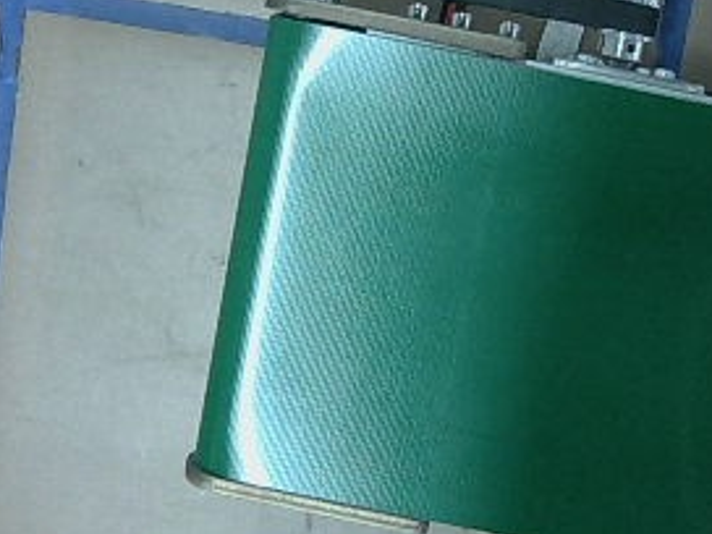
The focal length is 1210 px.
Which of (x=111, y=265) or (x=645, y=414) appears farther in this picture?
(x=111, y=265)

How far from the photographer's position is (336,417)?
38.6 centimetres

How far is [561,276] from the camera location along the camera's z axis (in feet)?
1.22

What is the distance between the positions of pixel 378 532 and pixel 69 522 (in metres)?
0.12

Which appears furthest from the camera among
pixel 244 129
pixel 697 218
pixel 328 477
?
pixel 244 129

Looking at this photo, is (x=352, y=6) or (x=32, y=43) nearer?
(x=352, y=6)

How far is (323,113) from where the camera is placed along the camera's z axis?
14.56 inches

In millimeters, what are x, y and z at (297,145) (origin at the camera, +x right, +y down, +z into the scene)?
(-18, -37, 373)

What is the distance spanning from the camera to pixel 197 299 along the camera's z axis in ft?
1.52

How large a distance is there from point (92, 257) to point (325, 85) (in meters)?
0.14

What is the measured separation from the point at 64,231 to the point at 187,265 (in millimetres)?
47

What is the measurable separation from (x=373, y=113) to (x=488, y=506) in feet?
0.42

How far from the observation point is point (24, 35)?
0.45 meters

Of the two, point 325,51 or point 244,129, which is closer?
point 325,51

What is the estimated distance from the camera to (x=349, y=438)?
387mm

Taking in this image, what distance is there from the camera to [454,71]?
363 millimetres

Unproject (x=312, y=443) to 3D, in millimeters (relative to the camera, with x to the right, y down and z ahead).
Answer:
(-13, 56, 388)

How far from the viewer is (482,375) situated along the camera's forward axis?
1.244 ft

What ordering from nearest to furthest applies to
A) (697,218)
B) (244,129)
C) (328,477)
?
1. (697,218)
2. (328,477)
3. (244,129)

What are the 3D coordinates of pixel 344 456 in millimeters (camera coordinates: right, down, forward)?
(-3, 60, 388)

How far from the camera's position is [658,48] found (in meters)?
0.42

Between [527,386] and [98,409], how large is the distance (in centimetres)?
18.1

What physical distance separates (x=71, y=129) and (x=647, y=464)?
0.24 meters
